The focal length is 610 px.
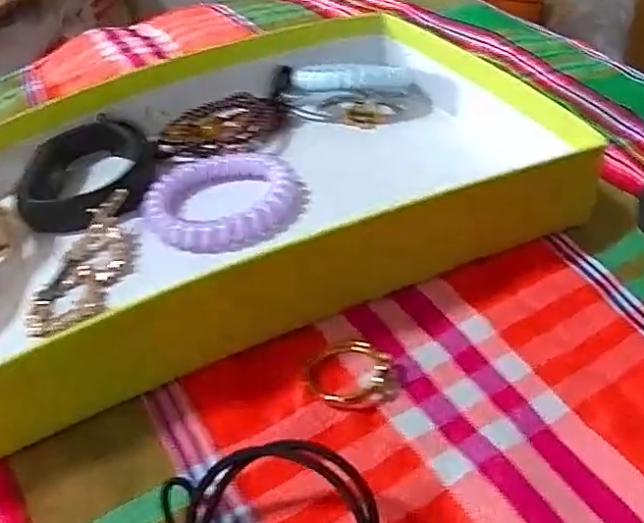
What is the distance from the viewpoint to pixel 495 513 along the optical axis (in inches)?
4.85

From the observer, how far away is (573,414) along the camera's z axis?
14.4 centimetres

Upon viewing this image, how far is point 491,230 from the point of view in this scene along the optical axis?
0.179 m

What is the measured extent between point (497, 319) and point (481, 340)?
0.41 inches

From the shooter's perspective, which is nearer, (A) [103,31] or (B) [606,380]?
(B) [606,380]

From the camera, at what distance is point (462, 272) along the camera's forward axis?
0.186 meters

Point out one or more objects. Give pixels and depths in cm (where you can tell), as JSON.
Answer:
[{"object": "yellow-green tray", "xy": [217, 311], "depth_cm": 14.9}, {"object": "purple spiral tie", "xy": [222, 202]}, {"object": "gold ring", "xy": [349, 375]}]

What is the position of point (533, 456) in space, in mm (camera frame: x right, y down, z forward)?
(52, 46, 135)

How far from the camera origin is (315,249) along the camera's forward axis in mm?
151

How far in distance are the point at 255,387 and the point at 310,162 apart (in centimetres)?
10.6

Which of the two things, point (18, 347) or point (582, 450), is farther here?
point (18, 347)

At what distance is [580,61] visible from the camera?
1.047 feet

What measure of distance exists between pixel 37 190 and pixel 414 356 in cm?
15.7

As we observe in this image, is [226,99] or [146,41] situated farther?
[146,41]

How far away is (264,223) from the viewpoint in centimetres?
19.9

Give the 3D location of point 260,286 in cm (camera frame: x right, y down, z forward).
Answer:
(-1.5, 0.6, 15.0)

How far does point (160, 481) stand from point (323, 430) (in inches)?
1.68

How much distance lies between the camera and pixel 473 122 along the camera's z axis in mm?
246
